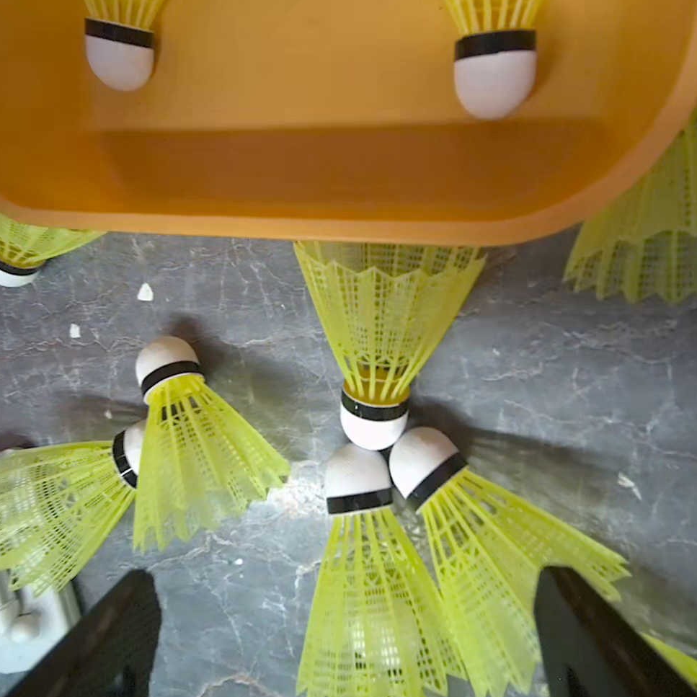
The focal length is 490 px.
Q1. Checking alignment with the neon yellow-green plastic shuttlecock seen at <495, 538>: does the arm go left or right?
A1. Right.

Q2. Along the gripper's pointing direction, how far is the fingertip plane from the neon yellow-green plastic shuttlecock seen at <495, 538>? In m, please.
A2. 0.05 meters.

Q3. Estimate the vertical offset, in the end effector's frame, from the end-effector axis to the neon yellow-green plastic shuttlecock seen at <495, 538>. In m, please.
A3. Down by 0.04 meters.

